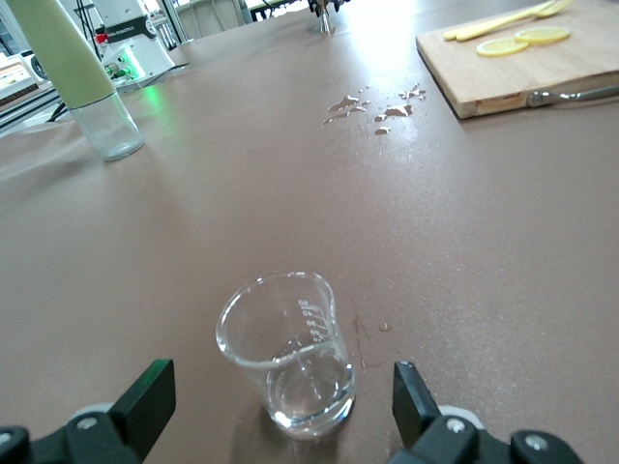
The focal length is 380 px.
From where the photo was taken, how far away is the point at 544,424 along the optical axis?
5.73 inches

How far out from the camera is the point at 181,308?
25.5 centimetres

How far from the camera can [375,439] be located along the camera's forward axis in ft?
0.515

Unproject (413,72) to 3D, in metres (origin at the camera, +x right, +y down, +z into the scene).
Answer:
(0.144, -0.228, 0.528)

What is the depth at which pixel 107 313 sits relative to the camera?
27.1cm

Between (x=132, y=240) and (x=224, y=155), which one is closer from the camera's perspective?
(x=132, y=240)

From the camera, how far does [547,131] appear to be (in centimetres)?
31.4

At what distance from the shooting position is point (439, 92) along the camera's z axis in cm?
44.3

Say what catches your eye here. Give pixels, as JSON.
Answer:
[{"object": "beaker", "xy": [289, 353]}]

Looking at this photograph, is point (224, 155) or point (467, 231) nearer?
point (467, 231)

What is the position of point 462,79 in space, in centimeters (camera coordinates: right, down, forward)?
(16.5, -16.9, 40.7)

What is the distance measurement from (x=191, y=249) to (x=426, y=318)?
0.198m

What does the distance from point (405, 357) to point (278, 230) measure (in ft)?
0.495

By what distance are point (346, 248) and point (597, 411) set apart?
6.14 inches

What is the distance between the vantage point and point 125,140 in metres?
0.557

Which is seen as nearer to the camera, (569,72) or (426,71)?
(569,72)

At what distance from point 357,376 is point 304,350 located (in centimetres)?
2.9

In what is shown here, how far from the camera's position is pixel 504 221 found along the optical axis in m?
0.241
